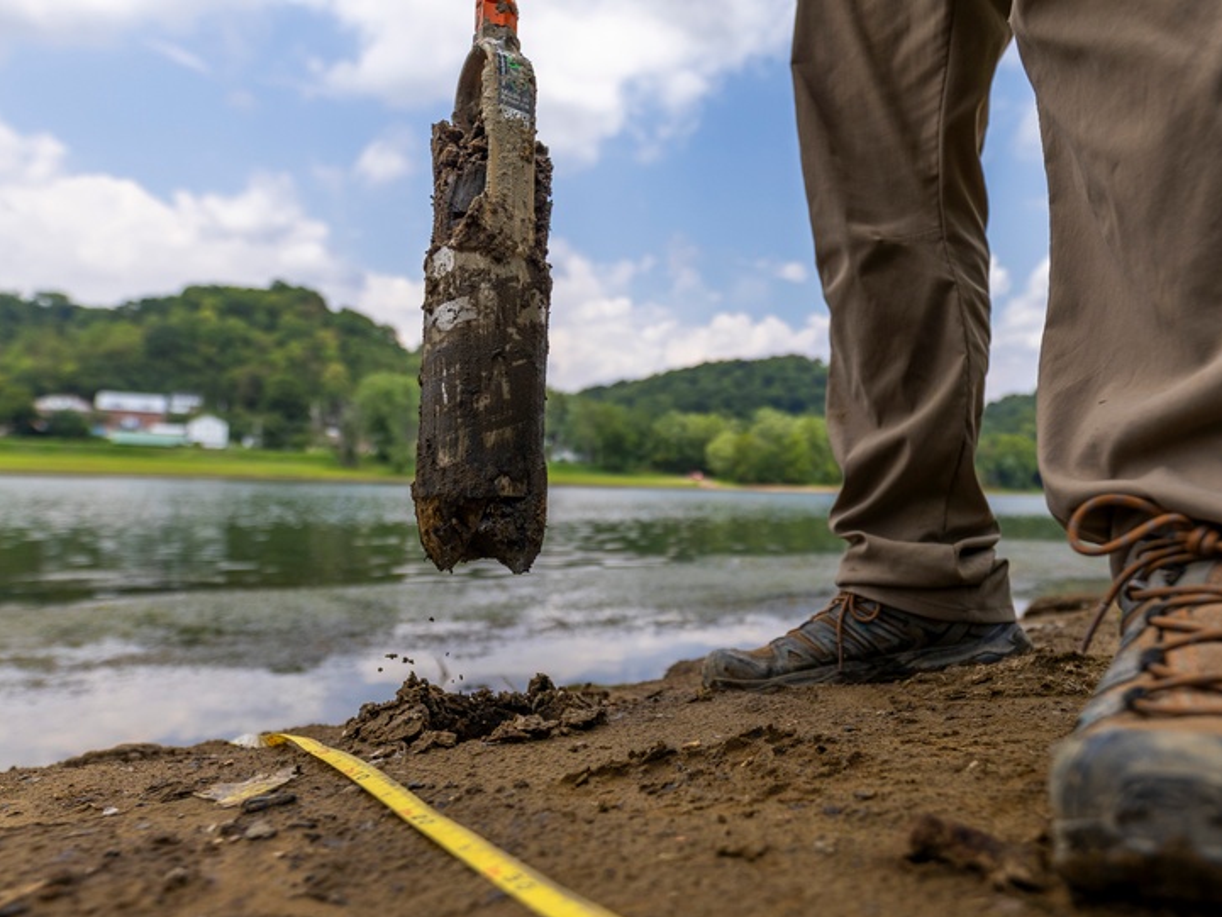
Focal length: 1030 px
Give the depth of the muddy sediment core located at (488, 326) relative to the camera.
1. 63 cm
2. 38 cm
-> 1.
Give the depth of the debris on sand located at (470, 717) relative to the camera.
1. 119 cm
2. 72 cm
-> 2.
Give the depth of the spot at (929, 2) relative to the camera.
1. 70 cm
2. 137 cm
-> 1.
